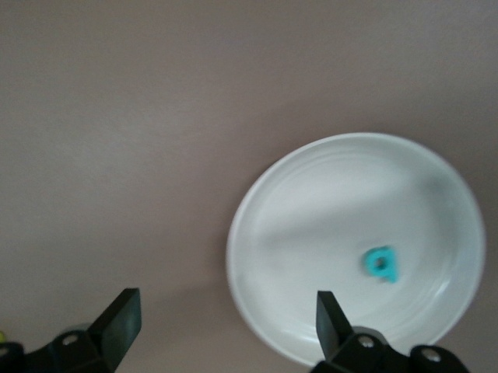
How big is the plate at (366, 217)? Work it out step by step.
Actual span ~ 20.1 cm
Edges: (227, 261), (483, 230)
Span in the image = sqrt((483 - 227)**2 + (261 - 230)**2) = 258 px
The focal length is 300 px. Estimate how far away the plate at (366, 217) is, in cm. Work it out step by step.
Distance = focal length * actual span / span in the image = 300 * 20.1 / 258 = 23.4 cm
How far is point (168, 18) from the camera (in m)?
0.236
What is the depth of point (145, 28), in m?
0.238
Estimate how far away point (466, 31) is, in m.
0.228
